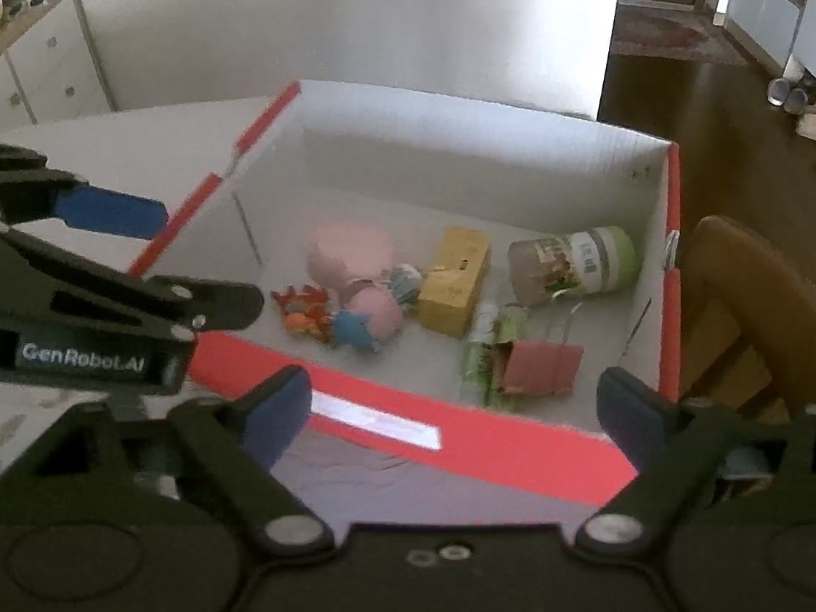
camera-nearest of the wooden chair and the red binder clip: The red binder clip.
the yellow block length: 75 millimetres.
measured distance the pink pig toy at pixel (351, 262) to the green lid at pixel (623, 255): 185 millimetres.
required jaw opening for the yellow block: 36 millimetres.
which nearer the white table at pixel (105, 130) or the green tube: The green tube.
